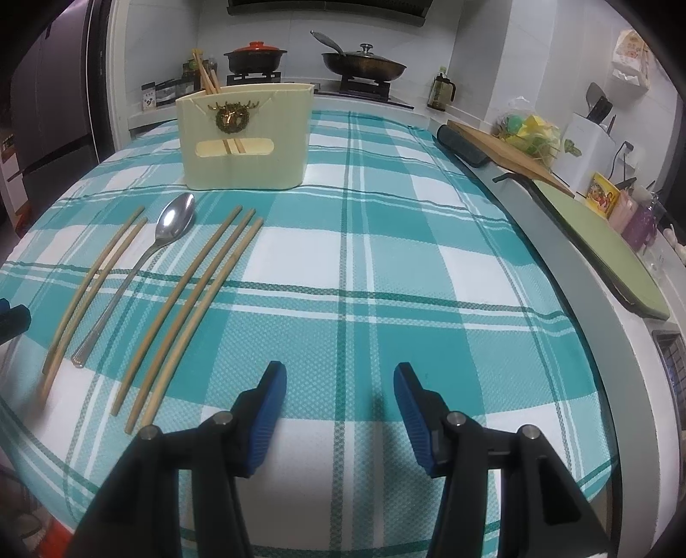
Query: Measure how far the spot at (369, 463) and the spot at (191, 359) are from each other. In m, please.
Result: approximately 0.123 m
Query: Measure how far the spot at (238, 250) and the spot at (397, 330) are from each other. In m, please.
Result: approximately 0.144 m
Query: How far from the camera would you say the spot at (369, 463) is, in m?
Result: approximately 0.120 m
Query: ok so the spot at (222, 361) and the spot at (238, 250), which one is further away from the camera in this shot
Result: the spot at (238, 250)
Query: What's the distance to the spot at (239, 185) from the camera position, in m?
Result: approximately 0.283 m
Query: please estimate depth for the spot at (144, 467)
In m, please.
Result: approximately 0.047 m
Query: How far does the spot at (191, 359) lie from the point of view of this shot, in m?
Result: approximately 0.146 m
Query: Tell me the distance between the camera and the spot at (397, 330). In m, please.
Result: approximately 0.181 m
